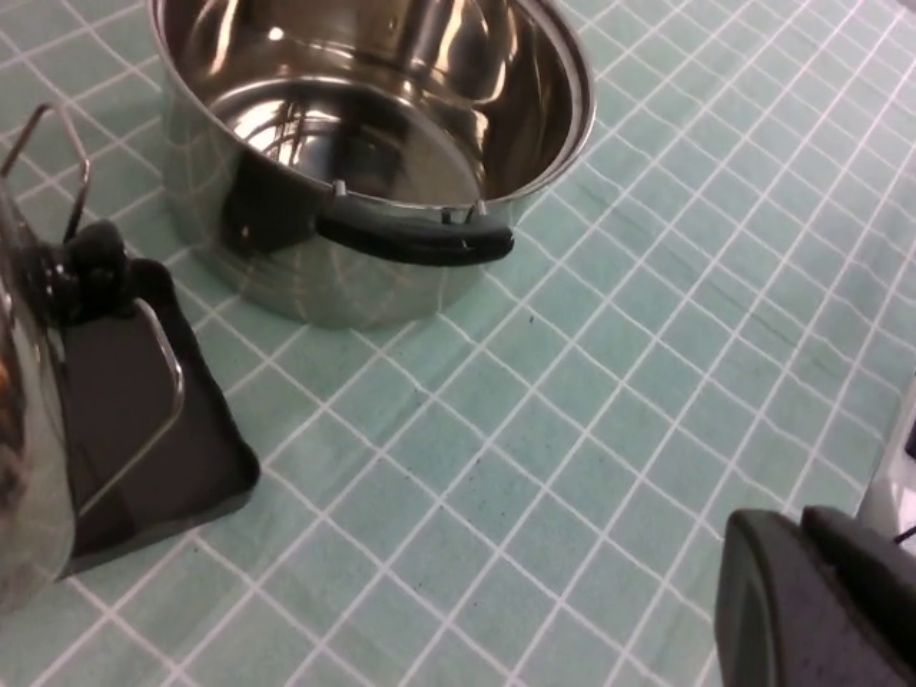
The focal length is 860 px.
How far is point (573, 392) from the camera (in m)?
0.528
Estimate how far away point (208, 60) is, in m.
0.488
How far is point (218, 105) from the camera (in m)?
0.509
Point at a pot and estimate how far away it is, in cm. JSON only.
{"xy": [361, 146], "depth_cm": 56.0}
